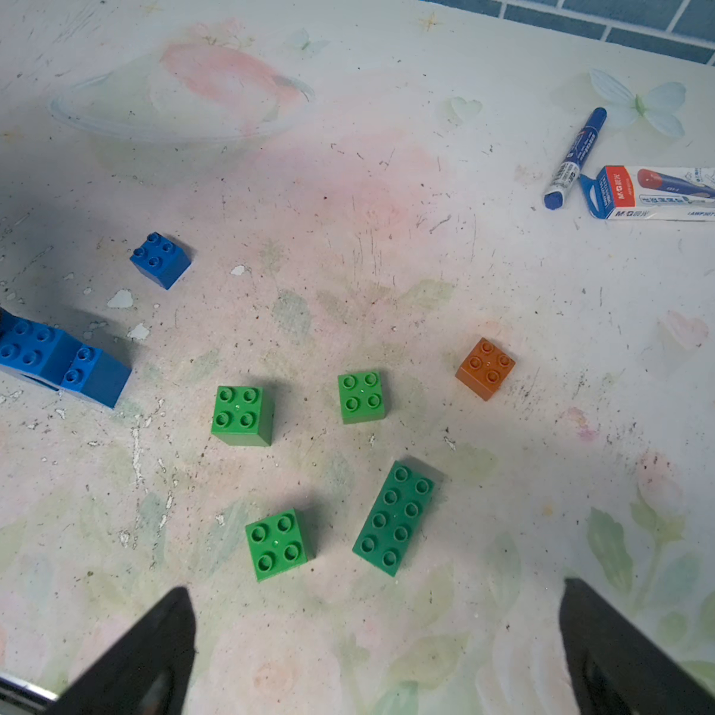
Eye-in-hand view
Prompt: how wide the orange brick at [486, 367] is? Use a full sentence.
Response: The real width of the orange brick at [486, 367] is roughly 0.031 meters.

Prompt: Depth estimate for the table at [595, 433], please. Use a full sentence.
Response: From the viewpoint of this photo, the table is 0.308 meters away.

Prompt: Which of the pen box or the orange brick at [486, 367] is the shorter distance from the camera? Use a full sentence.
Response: In this photo, of the pen box and the orange brick at [486, 367], the one closer to the camera is the orange brick.

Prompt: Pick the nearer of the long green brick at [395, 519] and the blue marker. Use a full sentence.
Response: Between the long green brick at [395, 519] and the blue marker, the one closer to the camera is the long green brick.

